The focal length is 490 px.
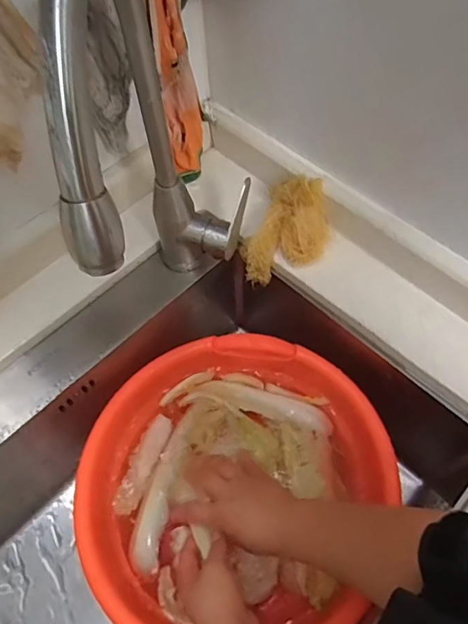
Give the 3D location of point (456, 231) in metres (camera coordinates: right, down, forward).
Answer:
(0.230, -0.083, 0.501)

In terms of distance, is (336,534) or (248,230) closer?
(336,534)

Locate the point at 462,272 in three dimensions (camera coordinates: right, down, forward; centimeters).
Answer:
(22.8, -4.0, 48.6)

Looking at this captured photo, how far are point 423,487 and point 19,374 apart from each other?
50.3 cm

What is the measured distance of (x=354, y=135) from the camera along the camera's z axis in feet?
1.83

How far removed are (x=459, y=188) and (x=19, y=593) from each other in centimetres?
66.5

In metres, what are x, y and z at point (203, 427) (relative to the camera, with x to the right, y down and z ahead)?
(-0.037, 0.139, 0.598)

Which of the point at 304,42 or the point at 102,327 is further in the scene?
the point at 102,327

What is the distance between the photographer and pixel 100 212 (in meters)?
0.24

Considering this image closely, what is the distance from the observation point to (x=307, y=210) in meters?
0.54

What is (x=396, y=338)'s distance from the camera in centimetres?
51.2

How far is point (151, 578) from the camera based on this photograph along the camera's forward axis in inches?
20.26

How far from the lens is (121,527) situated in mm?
548

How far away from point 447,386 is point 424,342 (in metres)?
0.05

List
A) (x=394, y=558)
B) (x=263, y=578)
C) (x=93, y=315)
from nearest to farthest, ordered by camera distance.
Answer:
(x=394, y=558), (x=263, y=578), (x=93, y=315)

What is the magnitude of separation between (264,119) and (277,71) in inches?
2.34

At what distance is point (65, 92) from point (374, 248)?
407 millimetres

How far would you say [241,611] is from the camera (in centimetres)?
43.3

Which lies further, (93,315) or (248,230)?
(93,315)

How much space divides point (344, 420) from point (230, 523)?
178 millimetres

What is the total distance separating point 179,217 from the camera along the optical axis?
1.709ft

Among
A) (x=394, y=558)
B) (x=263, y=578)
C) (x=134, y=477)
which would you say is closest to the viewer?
(x=394, y=558)

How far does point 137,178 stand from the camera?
0.58m
